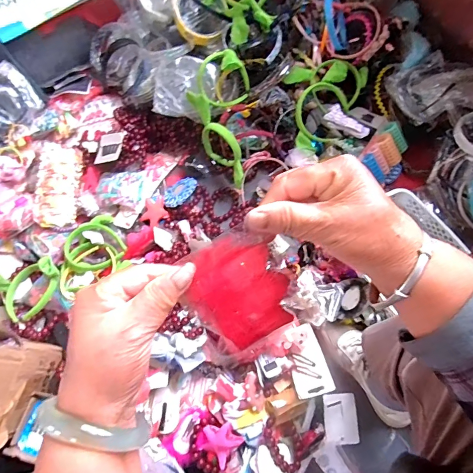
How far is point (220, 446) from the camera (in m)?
0.626
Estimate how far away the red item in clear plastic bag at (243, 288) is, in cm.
26.8
